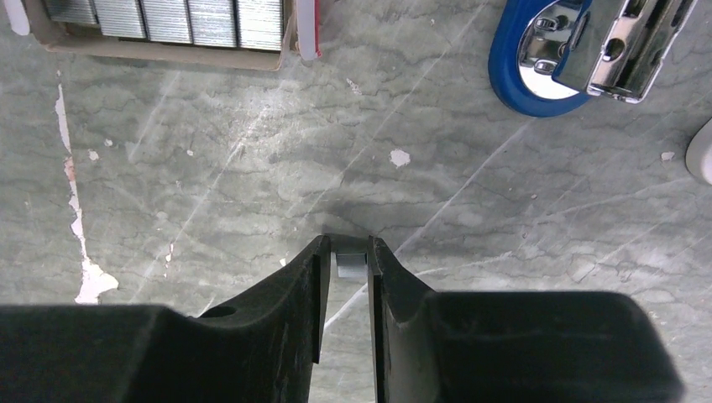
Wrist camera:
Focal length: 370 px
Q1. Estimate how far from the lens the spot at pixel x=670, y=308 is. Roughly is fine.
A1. 17 centimetres

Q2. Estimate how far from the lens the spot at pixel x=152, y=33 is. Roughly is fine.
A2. 11 centimetres

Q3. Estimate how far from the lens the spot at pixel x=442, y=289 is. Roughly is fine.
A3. 17 centimetres

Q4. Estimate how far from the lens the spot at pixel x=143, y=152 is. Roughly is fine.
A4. 13 centimetres

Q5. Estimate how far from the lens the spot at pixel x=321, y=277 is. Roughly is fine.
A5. 13 centimetres

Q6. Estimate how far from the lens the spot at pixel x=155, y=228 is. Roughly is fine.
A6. 15 centimetres

